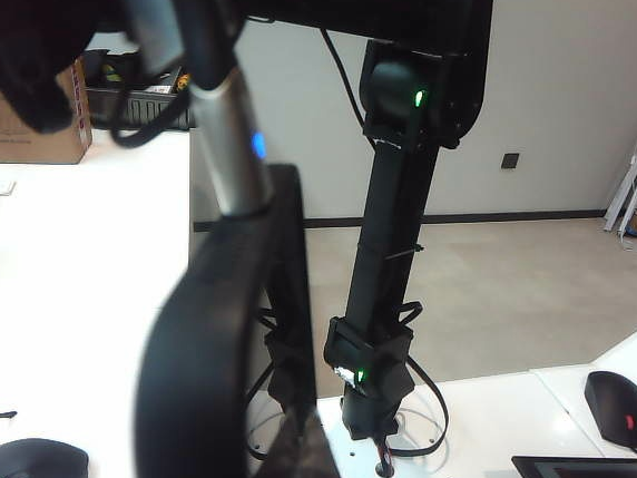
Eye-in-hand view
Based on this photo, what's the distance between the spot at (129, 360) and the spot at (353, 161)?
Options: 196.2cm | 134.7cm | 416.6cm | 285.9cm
196.2cm
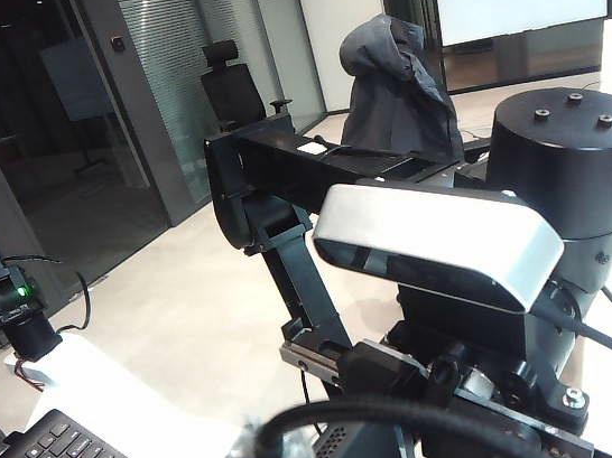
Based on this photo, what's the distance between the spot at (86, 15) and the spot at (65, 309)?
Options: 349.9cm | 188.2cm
188.2cm
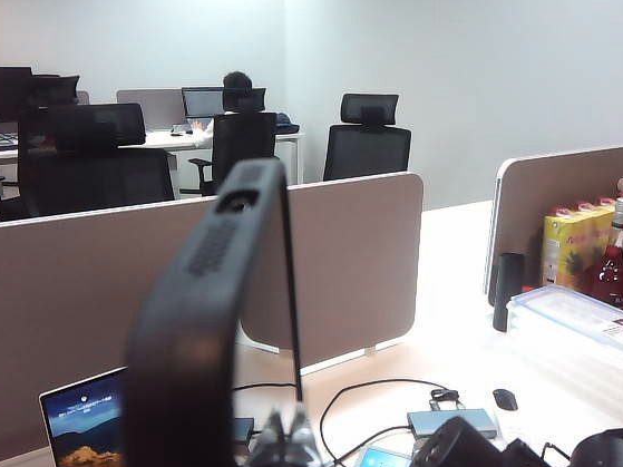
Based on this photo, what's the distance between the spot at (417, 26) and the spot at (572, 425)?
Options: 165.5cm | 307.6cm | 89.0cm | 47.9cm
307.6cm
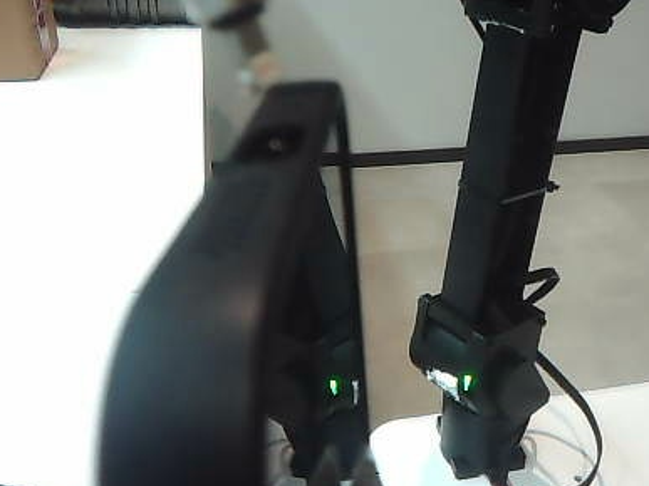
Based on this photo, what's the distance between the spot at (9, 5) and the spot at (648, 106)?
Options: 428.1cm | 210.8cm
210.8cm
